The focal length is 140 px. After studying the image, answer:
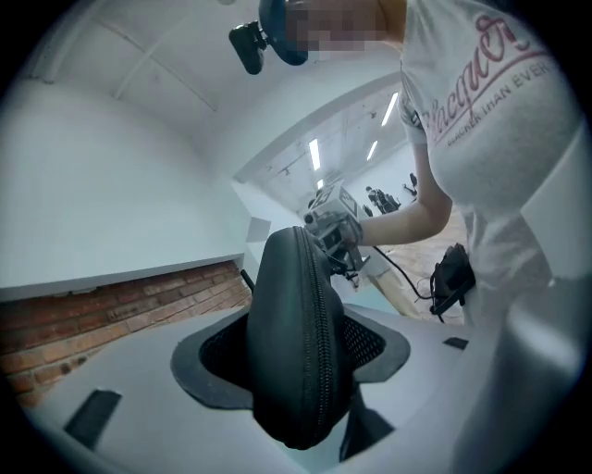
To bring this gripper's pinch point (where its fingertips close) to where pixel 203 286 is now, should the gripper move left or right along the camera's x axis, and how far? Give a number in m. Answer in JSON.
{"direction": "left", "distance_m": 0.561}

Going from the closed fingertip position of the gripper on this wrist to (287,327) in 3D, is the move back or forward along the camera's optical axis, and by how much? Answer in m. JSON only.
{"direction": "back", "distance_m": 0.041}

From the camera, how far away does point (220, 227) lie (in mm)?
1046

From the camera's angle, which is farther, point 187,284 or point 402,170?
point 402,170

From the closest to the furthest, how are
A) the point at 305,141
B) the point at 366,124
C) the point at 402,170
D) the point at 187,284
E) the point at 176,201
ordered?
the point at 187,284, the point at 176,201, the point at 305,141, the point at 366,124, the point at 402,170

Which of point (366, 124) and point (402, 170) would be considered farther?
point (402, 170)

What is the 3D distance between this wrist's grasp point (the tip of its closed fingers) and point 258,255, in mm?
1144

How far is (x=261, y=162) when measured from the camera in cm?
135.6

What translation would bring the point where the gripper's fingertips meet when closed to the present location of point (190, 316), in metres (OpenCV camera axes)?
(-0.535, 0.348, 0.441)

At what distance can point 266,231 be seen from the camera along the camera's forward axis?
4.843ft

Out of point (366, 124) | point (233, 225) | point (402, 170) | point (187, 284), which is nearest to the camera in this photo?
point (187, 284)

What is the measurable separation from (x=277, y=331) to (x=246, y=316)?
33 mm

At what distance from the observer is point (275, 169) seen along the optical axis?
8.757 feet

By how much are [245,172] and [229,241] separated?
0.774m

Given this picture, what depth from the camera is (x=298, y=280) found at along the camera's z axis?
90mm

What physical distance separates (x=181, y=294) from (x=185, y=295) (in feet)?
0.073

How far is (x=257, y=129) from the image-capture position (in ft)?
3.909

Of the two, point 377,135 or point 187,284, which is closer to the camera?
point 187,284

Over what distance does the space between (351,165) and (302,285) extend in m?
4.855

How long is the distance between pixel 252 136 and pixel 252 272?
1321mm

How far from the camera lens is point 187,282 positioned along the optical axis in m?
0.651

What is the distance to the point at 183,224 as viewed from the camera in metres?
0.714

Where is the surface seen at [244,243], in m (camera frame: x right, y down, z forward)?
(-0.420, 0.054, 1.133)

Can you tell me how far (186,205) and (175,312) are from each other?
68.1 centimetres

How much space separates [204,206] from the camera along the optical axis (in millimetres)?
1005

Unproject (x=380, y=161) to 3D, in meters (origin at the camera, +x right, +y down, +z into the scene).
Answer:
(2.692, -2.357, 3.673)

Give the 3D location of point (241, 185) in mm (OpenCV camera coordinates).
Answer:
(-576, -556, 1421)
